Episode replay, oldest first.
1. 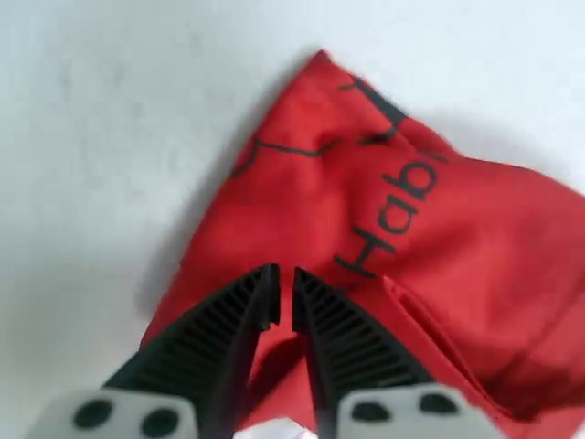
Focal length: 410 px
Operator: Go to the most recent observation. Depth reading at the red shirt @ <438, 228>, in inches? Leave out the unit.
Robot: 6.3
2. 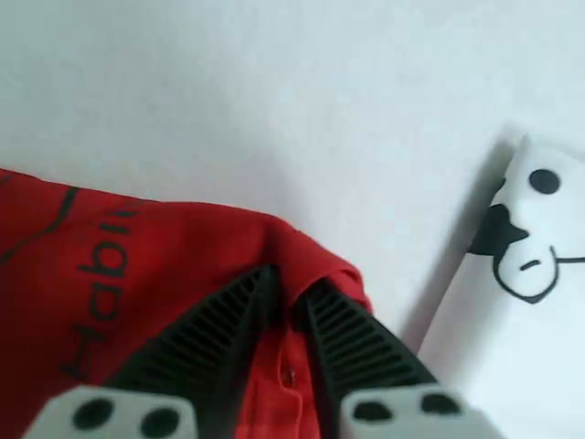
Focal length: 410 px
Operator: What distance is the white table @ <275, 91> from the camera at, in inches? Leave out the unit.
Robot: 6.5
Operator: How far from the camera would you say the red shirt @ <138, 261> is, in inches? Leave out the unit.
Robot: 5.7
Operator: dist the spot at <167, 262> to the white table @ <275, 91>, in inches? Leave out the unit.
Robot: 3.1
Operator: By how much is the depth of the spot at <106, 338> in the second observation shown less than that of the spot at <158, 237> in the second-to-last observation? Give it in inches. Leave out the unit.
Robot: 1.3
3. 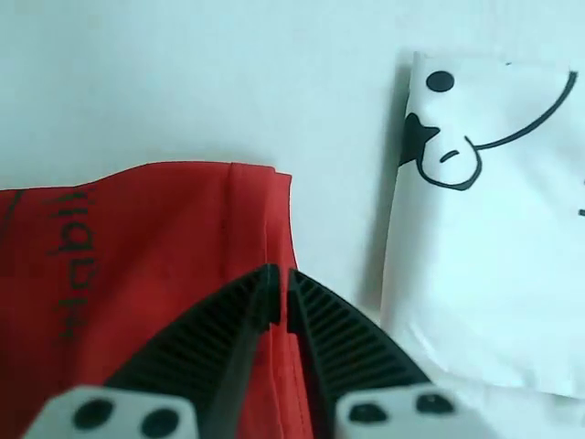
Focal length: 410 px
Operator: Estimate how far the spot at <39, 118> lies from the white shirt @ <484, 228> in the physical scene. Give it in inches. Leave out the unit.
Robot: 8.0
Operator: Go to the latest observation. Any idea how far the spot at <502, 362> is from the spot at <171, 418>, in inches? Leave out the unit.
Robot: 5.6
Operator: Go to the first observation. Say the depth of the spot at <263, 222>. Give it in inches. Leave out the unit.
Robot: 6.5
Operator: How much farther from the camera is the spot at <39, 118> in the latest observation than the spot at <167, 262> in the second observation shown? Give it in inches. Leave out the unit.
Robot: 1.8
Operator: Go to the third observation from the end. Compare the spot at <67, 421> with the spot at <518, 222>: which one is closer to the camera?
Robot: spot at <67, 421>
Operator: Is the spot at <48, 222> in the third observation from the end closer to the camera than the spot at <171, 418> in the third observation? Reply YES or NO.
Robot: NO
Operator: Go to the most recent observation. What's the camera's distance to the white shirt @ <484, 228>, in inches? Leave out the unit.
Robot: 6.7
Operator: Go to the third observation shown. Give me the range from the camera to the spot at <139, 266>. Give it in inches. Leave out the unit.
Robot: 6.4
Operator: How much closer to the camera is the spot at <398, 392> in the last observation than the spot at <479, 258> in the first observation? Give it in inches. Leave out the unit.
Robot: 3.1
